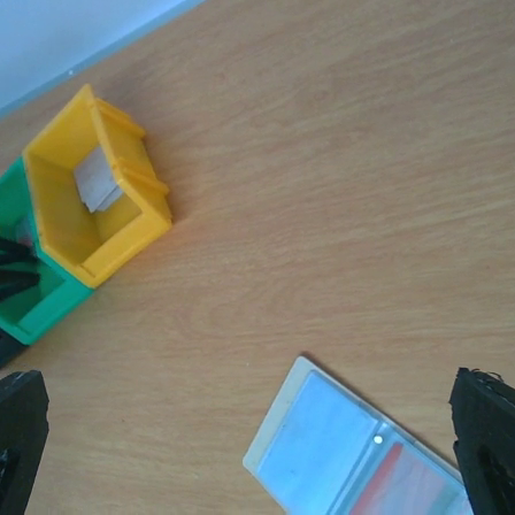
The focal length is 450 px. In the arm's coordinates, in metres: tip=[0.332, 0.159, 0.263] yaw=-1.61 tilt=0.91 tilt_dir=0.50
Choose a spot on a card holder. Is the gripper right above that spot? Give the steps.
Card holder: pixel (341, 452)
Spot straight below the gripper: (457, 380)
Gap right in the picture ≈ -0.083 m
Gap up in the picture ≈ -0.050 m
Picture right, in the arm's axes = (cos(yaw), sin(yaw)) = (cos(-1.61), sin(-1.61)) = (-0.039, -0.999)
Picture up, in the arm's axes = (-sin(yaw), cos(yaw)) = (0.999, -0.039)
Move = gap right × picture right + gap up × picture up = -0.083 × (-0.039, -0.999) + (-0.050) × (0.999, -0.039) = (-0.047, 0.085) m
New position = tip + move = (0.332, 0.159) + (-0.047, 0.085) = (0.285, 0.244) m
Length of the move = √((-0.047)² + 0.085²) = 0.097 m
Lined up (within 0.02 m)? 0.097 ≥ 0.02, so no
